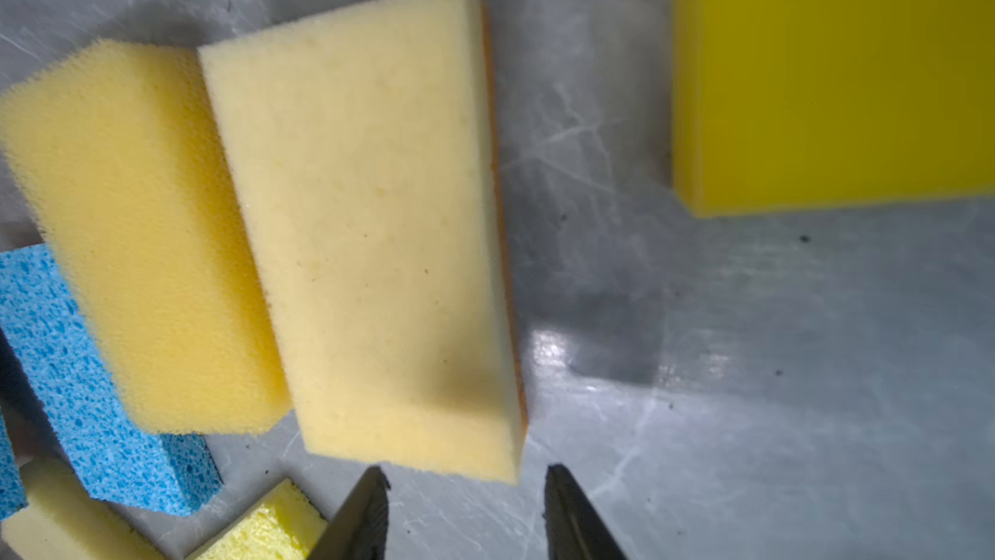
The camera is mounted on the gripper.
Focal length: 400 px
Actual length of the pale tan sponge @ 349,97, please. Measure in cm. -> 11.4 centimetres.
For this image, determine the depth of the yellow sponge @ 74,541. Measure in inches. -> 8.5 inches.
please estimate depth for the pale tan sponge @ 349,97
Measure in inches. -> 3.6 inches.
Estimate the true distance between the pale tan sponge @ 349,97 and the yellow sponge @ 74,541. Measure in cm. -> 28.2 centimetres.
